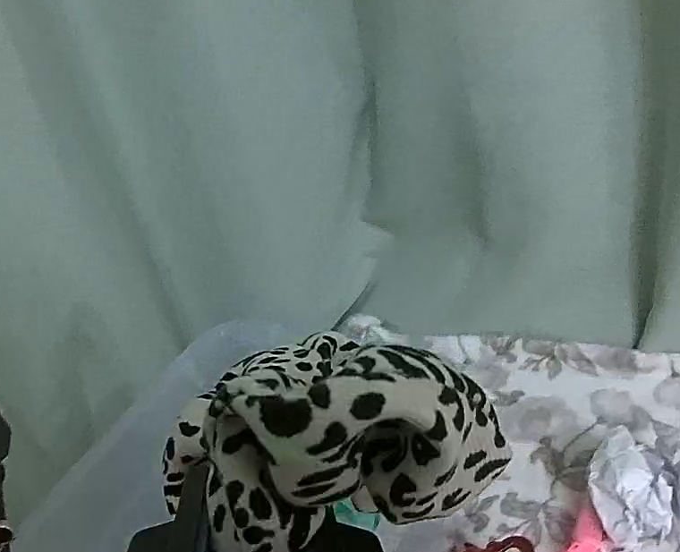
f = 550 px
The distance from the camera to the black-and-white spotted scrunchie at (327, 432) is 3 inches.
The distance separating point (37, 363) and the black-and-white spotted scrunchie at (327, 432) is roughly 14 inches.
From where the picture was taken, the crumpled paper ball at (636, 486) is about 12 inches away.
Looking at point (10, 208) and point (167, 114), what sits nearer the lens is point (10, 208).
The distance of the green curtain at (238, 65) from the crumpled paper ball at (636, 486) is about 17 inches.
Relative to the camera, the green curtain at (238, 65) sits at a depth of 16 inches.
